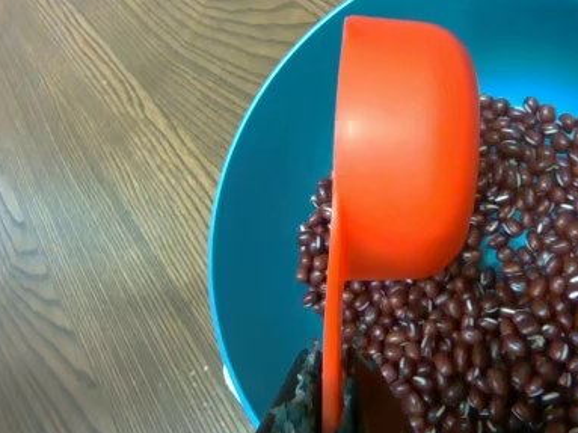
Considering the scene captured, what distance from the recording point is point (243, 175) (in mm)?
187

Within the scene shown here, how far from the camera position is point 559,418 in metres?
0.14

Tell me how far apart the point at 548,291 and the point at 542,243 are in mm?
17

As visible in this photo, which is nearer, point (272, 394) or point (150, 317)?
point (272, 394)

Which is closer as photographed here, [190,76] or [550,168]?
[550,168]

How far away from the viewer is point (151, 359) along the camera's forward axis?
331 mm

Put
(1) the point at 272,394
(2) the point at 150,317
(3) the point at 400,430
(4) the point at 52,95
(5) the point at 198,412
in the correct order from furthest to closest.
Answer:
(4) the point at 52,95
(2) the point at 150,317
(5) the point at 198,412
(1) the point at 272,394
(3) the point at 400,430

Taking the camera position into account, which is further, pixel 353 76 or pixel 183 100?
pixel 183 100

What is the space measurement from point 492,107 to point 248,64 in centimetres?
20.3

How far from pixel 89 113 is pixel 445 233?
41.6cm

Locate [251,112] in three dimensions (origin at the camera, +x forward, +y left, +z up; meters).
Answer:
(0.182, 0.013, 0.038)

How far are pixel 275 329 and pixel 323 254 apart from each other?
3.6 centimetres

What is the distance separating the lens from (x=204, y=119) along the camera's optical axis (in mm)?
358

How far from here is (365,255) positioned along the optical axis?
0.328ft

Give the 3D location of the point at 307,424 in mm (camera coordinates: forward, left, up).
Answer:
(66, -3, -27)

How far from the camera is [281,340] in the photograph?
0.18 m

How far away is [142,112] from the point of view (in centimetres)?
40.4

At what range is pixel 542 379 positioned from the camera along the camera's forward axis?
0.479 feet

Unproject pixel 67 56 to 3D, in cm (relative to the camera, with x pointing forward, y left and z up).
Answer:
(49.8, 21.4, 15.7)

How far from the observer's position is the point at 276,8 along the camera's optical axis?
1.130 ft

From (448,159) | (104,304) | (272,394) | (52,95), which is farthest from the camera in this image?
(52,95)

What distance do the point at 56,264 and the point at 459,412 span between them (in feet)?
1.17

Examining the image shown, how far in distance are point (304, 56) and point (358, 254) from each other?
103 mm
